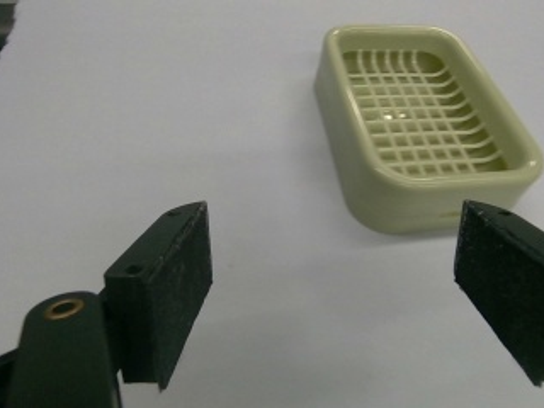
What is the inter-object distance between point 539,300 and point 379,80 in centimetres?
17.0

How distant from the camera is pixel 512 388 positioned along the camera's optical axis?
0.132 m

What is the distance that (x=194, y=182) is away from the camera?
18.3cm

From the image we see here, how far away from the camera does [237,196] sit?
17.9 centimetres

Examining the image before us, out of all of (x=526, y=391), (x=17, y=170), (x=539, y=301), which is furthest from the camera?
(x=17, y=170)

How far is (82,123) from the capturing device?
0.666 feet

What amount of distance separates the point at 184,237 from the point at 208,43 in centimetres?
20.5

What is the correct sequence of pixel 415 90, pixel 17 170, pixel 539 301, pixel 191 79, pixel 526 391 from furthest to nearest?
pixel 191 79 > pixel 415 90 > pixel 17 170 > pixel 526 391 > pixel 539 301

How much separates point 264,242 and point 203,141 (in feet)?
0.226

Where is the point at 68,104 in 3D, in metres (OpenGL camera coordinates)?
(-0.112, 0.055, -0.211)

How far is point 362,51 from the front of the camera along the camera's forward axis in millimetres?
218

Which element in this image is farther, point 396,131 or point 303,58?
point 303,58

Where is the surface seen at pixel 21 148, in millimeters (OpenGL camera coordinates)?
(-124, 27, -191)

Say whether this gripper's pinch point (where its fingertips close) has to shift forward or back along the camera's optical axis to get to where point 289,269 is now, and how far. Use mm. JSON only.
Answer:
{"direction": "forward", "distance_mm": 45}

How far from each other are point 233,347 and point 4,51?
0.231 meters

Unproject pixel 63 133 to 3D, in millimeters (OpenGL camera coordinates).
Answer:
(-108, 37, -198)

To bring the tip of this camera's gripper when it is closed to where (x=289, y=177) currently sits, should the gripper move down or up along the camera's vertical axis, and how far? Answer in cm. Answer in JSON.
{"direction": "up", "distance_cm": 2.1}

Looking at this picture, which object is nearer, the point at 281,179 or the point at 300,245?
the point at 300,245

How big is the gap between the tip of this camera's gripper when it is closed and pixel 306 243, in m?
0.053

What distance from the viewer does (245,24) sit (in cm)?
26.7

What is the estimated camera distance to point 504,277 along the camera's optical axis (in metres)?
0.079

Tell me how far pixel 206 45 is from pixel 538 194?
0.220m

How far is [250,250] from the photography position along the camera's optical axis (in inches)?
6.39

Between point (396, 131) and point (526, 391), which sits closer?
point (526, 391)

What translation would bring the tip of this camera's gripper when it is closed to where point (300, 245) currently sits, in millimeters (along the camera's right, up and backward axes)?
(-4, -11, -52)

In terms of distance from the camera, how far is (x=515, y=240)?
76mm
